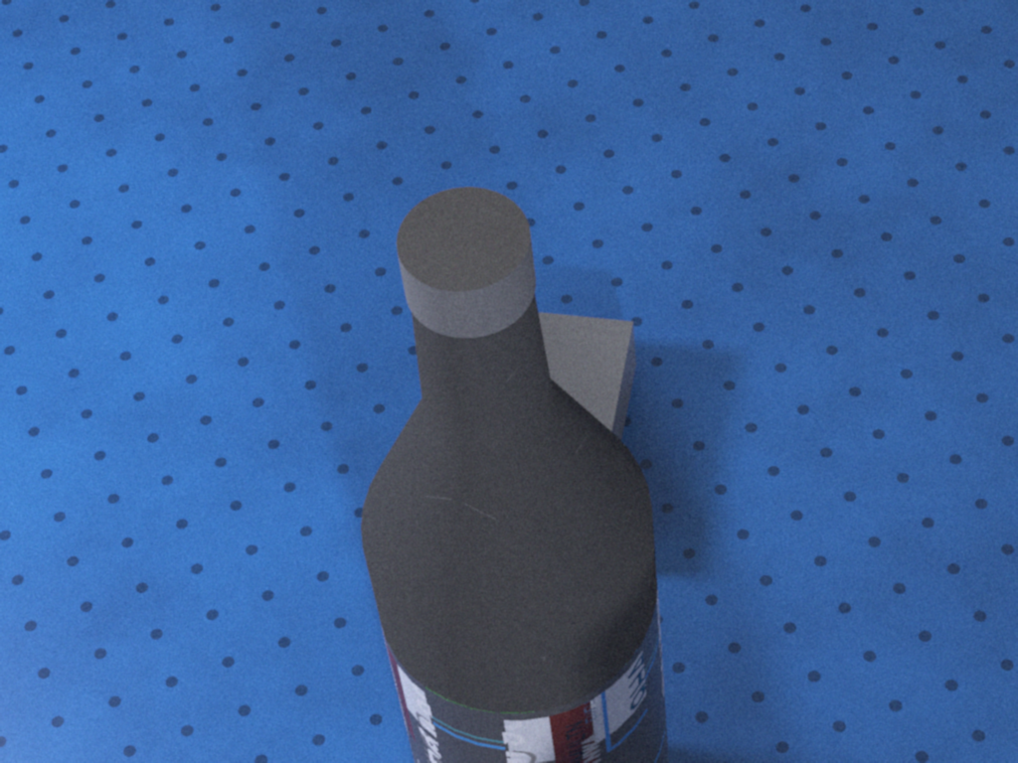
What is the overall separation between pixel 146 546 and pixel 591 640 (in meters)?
0.281

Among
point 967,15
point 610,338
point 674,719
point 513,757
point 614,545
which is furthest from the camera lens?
point 967,15

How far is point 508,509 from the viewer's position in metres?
0.603

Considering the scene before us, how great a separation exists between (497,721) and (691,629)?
0.622ft

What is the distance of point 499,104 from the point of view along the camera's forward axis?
98.1 cm

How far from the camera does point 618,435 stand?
0.874 m

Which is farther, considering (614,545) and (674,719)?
(674,719)

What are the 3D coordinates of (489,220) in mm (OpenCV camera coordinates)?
(-4, -36, 556)

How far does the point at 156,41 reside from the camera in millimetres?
1017

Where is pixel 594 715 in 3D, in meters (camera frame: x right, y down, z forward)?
(0.023, 0.090, 0.665)

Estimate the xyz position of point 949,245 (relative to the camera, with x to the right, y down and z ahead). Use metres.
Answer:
(0.163, -0.050, 0.922)

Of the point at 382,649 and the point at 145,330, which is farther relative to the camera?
the point at 145,330

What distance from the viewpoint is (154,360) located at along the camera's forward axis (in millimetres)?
921

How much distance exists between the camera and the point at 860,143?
0.954 metres

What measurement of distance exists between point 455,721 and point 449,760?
0.028 metres

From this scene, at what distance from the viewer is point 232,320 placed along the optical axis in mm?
929

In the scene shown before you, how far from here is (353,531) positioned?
0.869 m

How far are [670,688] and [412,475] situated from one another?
23.7cm

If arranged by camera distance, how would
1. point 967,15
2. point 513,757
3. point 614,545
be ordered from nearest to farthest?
point 614,545, point 513,757, point 967,15

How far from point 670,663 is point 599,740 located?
154 millimetres

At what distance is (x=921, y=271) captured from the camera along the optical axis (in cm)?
91.6
